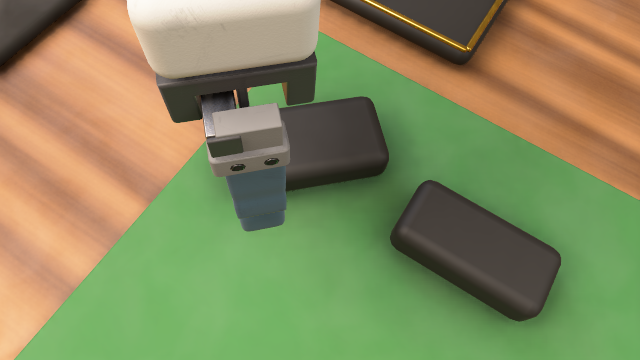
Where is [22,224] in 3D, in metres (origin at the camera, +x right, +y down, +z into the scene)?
(-0.182, 0.027, 0.285)

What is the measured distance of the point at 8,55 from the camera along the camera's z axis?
32.9 cm

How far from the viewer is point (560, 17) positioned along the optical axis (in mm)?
382

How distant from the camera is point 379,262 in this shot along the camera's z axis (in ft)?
0.92

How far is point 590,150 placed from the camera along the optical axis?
329 millimetres

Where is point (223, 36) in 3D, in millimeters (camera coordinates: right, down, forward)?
(-24, -36, 118)

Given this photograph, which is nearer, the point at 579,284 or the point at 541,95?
the point at 579,284

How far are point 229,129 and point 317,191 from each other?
164 mm

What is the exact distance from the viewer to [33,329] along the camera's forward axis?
0.853 ft

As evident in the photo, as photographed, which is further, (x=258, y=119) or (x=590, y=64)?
(x=590, y=64)

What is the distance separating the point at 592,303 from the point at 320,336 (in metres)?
0.16

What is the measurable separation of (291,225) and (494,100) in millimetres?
179

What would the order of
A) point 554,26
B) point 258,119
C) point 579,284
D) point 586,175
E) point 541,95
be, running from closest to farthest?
point 258,119, point 579,284, point 586,175, point 541,95, point 554,26

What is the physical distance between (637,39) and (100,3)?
16.84 inches

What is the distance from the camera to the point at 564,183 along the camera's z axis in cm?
30.9

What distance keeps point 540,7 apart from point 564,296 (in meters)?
0.24

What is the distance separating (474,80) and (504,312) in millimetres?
174

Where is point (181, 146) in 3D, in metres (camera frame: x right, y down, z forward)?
(-0.093, -0.023, 0.313)

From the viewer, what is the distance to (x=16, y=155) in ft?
1.00

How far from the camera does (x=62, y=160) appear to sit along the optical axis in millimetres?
304

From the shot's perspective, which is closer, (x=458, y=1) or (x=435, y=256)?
(x=435, y=256)

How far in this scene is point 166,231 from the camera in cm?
28.1

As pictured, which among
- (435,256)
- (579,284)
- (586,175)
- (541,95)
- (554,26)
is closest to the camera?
(435,256)
